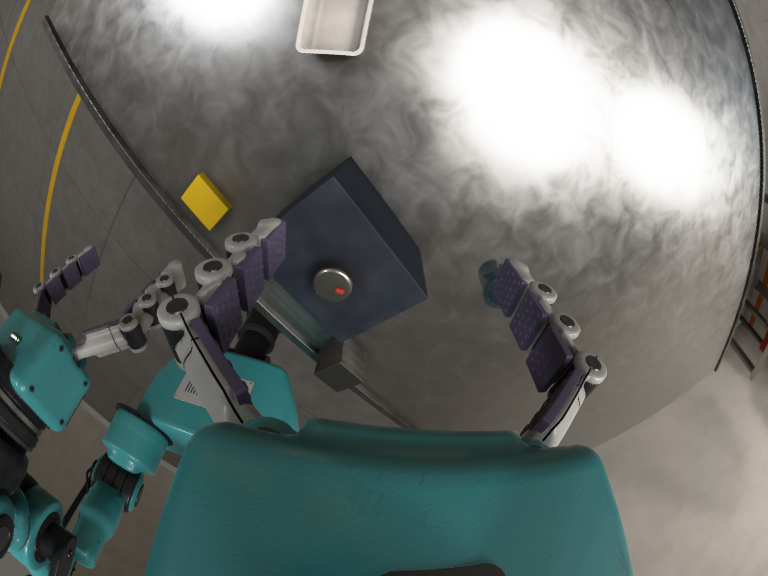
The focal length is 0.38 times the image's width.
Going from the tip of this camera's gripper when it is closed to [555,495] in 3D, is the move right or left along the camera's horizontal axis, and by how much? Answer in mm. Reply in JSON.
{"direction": "right", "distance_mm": 23}

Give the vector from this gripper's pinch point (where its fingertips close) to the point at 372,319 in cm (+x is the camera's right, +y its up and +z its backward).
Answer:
(-2.1, -5.6, -22.0)

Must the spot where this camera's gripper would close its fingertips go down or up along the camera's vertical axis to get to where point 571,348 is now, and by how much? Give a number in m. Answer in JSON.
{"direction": "down", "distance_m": 0.040}

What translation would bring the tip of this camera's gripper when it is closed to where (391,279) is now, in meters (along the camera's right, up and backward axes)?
(0.002, -0.007, -0.185)

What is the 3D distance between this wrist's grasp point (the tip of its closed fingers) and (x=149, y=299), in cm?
16.7

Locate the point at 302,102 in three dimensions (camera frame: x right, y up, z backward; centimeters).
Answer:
(-11.1, 25.2, -32.9)

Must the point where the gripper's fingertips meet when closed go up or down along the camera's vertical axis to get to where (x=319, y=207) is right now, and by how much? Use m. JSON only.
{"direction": "up", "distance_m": 0.066}

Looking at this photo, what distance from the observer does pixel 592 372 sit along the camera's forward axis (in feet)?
0.266

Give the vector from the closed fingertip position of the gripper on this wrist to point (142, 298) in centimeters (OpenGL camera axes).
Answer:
(-17.1, -2.3, -0.2)

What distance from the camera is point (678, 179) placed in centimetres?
33.1

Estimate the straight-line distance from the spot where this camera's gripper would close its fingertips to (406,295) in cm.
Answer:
20.0

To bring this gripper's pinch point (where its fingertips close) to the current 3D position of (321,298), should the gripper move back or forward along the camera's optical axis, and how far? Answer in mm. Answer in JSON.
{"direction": "forward", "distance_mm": 203}

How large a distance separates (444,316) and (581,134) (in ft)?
1.306

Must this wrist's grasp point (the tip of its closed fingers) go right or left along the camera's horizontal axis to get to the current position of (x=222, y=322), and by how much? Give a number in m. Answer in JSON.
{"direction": "left", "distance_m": 0.060}

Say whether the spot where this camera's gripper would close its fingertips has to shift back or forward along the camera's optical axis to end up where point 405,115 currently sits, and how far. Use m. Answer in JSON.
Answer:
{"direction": "forward", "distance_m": 0.191}

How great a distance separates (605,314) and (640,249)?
170 millimetres

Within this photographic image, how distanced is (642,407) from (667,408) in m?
2.774

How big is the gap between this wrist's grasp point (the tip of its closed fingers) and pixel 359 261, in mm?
176

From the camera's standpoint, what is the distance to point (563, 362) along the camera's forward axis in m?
0.090

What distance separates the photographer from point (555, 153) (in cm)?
35.1
